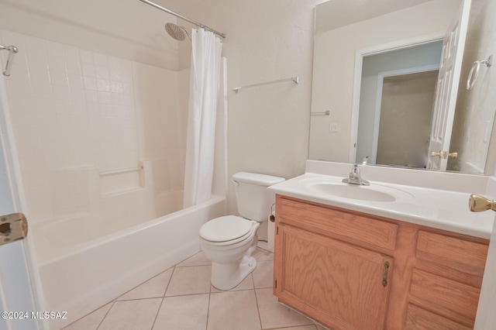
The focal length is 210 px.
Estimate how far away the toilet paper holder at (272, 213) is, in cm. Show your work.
Edge pixels: (271, 203), (271, 222)
True size ~ 14.2 cm
Size in the image = 222 - 203 = 19 px
Depth = focal length * true size / size in the image = 210 * 14.2 / 19 = 156.9 cm
